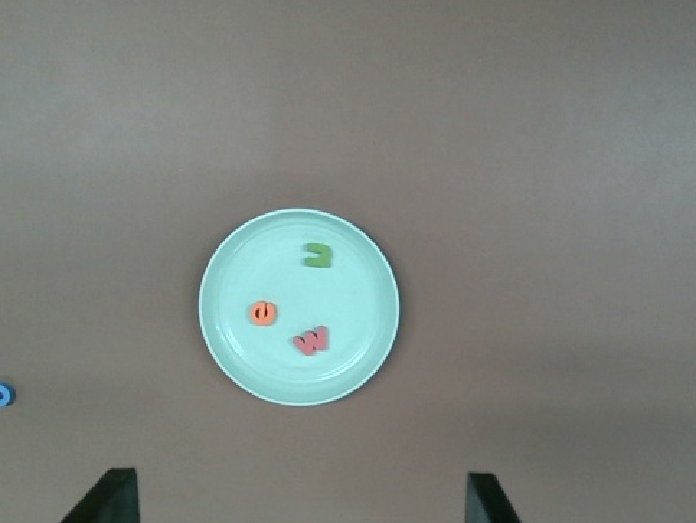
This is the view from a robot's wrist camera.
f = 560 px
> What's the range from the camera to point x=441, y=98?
~55.4 centimeters
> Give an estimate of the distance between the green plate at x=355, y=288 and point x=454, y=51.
~25.2 centimeters
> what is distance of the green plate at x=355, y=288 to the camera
~56.8 centimeters
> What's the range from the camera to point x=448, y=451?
~58.8 centimeters
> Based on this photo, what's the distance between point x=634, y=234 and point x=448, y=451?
~29.5 centimeters
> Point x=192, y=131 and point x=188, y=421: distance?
~30.3 centimeters
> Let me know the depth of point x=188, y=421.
~59.0 centimeters
